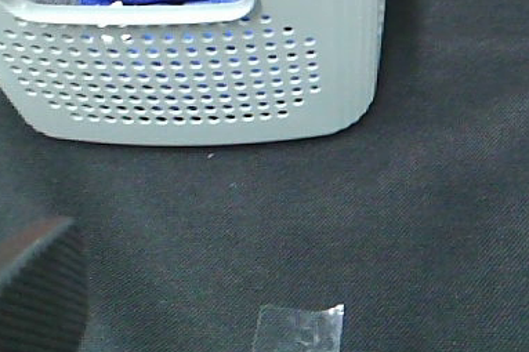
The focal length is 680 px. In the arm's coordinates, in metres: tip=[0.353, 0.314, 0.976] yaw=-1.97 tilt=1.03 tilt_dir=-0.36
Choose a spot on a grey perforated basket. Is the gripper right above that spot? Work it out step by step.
Grey perforated basket: pixel (278, 64)
Spot straight below the gripper: below the picture
Offset right in the picture: about -0.041 m
Offset up in the picture: about 0.186 m
Picture right, in the arm's axes = (cos(yaw), sin(yaw)) = (cos(-1.97), sin(-1.97)) = (-0.389, -0.921)
Picture up, in the arm's axes = (-sin(yaw), cos(yaw)) = (0.921, -0.389)
Move = offset right * picture right + offset up * picture up = -0.041 * (-0.389, -0.921) + 0.186 * (0.921, -0.389) = (0.187, -0.035) m
New position = tip + move = (0.353, 0.314) + (0.187, -0.035) = (0.540, 0.279) m
Length of the move = sqrt(0.187^2 + (-0.035)^2) = 0.190 m
Lined up (within 0.02 m)? 0.190 >= 0.02, so no
